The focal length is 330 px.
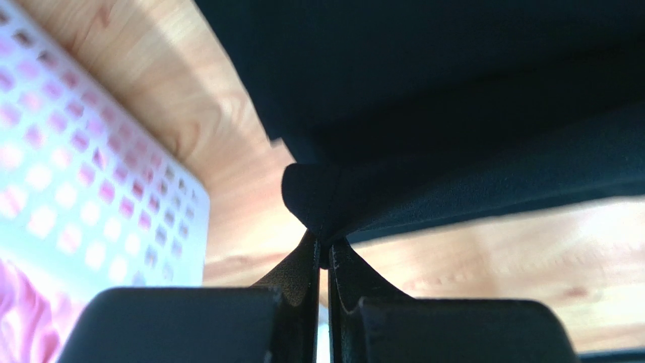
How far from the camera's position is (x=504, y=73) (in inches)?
5.91

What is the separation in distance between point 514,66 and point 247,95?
131 millimetres

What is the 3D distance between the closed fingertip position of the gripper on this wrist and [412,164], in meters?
0.060

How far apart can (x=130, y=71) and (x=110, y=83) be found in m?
0.017

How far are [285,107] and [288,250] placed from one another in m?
0.130

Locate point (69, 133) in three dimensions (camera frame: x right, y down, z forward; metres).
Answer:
(-0.112, -0.022, 0.141)

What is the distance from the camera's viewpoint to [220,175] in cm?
21.5

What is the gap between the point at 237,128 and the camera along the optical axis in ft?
0.620

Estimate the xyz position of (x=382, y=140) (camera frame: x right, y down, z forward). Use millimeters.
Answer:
(29, -23, 172)

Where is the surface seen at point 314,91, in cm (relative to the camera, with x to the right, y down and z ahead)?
(-0.6, -4.6, 16.2)

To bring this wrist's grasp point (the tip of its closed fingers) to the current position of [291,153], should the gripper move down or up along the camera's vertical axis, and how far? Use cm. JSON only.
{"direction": "up", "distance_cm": 3.8}

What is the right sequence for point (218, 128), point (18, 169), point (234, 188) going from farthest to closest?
1. point (234, 188)
2. point (218, 128)
3. point (18, 169)

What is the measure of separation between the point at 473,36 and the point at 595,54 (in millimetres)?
55

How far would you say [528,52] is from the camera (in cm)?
14.2

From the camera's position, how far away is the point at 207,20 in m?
0.147

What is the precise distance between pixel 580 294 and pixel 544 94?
198mm

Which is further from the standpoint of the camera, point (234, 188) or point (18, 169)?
point (234, 188)

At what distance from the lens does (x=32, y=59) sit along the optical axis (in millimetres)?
140

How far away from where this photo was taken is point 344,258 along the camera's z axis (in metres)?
0.098

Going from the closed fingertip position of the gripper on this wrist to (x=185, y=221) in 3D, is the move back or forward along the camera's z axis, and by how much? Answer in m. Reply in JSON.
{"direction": "forward", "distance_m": 0.030}

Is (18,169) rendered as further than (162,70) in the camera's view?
No

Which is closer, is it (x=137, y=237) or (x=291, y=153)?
(x=137, y=237)

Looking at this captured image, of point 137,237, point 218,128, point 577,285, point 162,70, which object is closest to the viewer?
point 137,237

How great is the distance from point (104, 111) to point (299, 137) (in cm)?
9.9

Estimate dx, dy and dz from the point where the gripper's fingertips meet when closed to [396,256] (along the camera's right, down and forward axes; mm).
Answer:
(55, 37, 103)

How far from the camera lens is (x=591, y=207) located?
19.9 centimetres

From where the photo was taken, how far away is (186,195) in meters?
0.190
